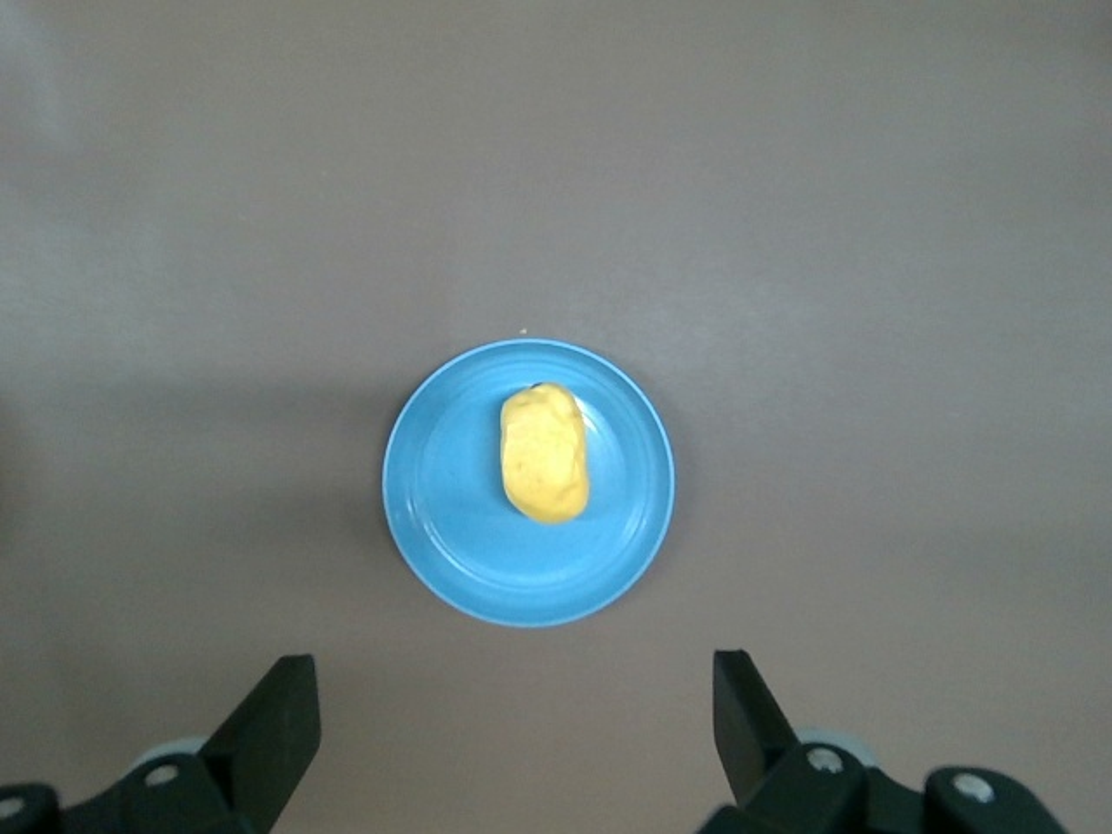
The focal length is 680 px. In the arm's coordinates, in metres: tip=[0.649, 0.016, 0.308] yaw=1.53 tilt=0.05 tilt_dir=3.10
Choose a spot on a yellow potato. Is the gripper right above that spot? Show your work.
Yellow potato: pixel (546, 482)
Spot straight below the gripper: (539, 485)
Offset right in the picture: about 0.005 m
Offset up in the picture: about 0.002 m
Picture right, in the arm's axes = (cos(yaw), sin(yaw)) = (cos(1.53), sin(1.53)) = (0.041, 0.999)
Picture up, in the arm's axes = (-sin(yaw), cos(yaw)) = (-0.999, 0.041)
Move = offset right * picture right + offset up * picture up = 0.005 * (0.041, 0.999) + 0.002 * (-0.999, 0.041) = (-0.002, 0.005) m
Goal = tip + move = (0.649, 0.016) + (-0.002, 0.005) = (0.647, 0.021) m
Length of the move = sqrt((-0.002)^2 + 0.005^2) = 0.005 m
Lined up (within 0.02 m)? 0.005 < 0.02, so yes
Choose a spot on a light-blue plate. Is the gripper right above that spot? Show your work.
Light-blue plate: pixel (508, 569)
Spot straight below the gripper: (539, 485)
Offset right in the picture: about -0.023 m
Offset up in the picture: about -0.065 m
Picture right, in the arm's axes = (cos(yaw), sin(yaw)) = (cos(1.53), sin(1.53)) = (0.041, 0.999)
Picture up, in the arm's axes = (-sin(yaw), cos(yaw)) = (-0.999, 0.041)
Move = offset right * picture right + offset up * picture up = -0.023 * (0.041, 0.999) + (-0.065) * (-0.999, 0.041) = (0.064, -0.026) m
Goal = tip + move = (0.649, 0.016) + (0.064, -0.026) = (0.713, -0.010) m
Length of the move = sqrt(0.064^2 + (-0.026)^2) = 0.069 m
Lined up (within 0.02 m)? 0.069 >= 0.02, so no
